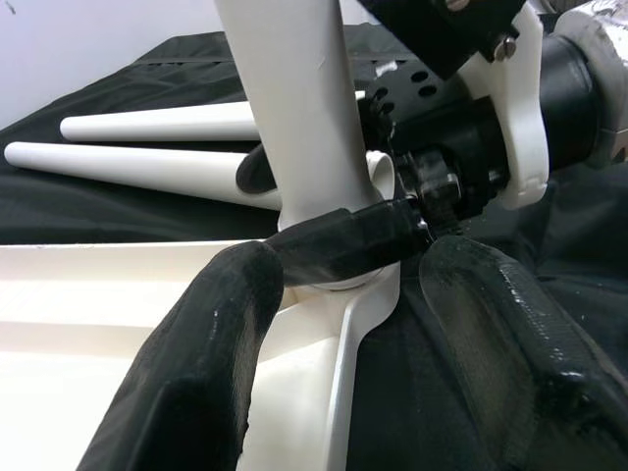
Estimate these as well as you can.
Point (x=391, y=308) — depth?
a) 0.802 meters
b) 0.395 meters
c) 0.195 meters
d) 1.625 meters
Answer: c
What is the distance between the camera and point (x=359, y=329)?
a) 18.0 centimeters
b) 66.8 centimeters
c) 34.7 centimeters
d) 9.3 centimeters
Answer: a
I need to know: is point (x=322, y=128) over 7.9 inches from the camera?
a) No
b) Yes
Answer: a
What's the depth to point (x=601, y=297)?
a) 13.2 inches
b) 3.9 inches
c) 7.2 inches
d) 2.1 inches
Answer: c
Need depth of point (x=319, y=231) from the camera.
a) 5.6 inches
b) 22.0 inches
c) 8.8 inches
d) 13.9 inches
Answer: a
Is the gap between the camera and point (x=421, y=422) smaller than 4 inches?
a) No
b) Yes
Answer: a
